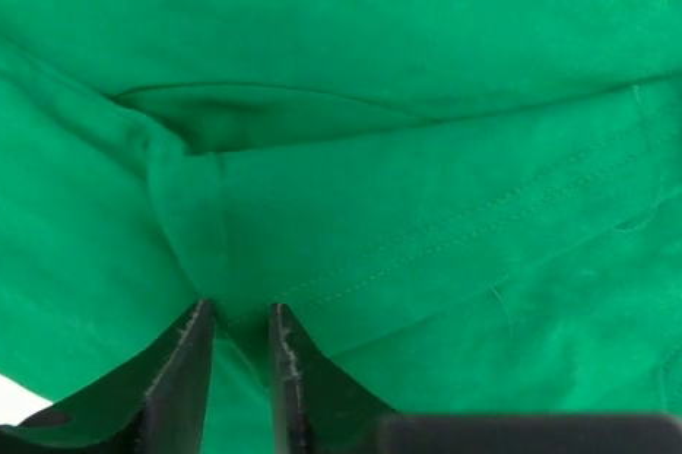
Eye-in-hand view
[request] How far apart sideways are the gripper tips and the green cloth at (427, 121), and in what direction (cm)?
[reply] right: 5.5 cm
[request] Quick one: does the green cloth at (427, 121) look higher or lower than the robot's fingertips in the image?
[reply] higher
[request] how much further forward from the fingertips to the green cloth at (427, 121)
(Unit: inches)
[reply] 2.3 in
